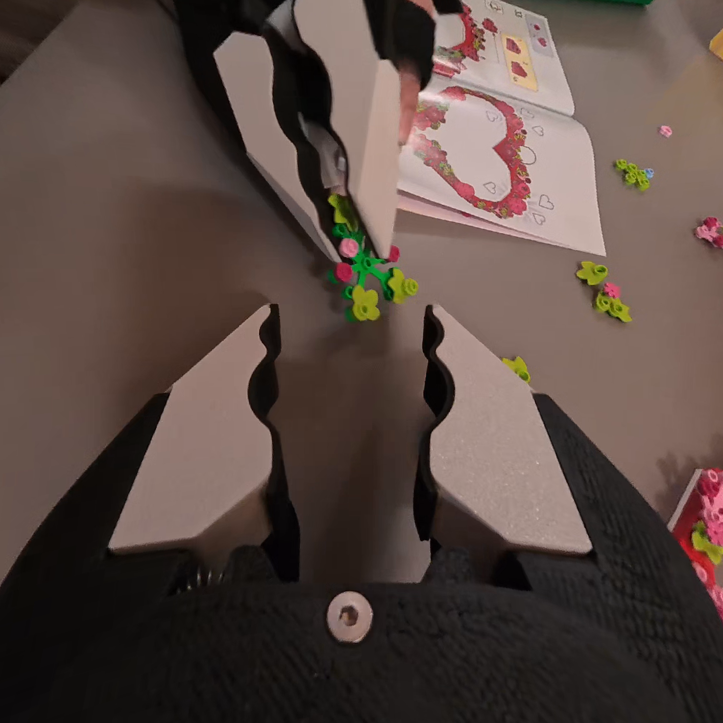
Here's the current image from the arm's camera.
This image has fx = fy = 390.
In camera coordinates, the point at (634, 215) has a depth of 26.0 cm.
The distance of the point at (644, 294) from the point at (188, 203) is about 25.4 cm.
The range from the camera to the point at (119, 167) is 17.1 cm.
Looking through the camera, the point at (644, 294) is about 23.4 cm away.
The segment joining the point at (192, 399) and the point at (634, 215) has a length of 29.5 cm.
